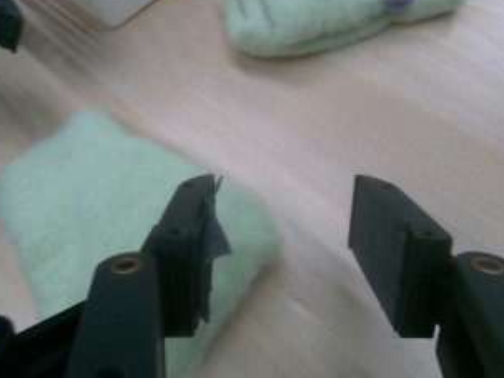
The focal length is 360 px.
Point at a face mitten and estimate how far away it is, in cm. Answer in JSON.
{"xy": [293, 15], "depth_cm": 15.7}
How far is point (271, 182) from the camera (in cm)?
14.8
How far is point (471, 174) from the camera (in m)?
0.14
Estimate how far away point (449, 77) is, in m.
0.16
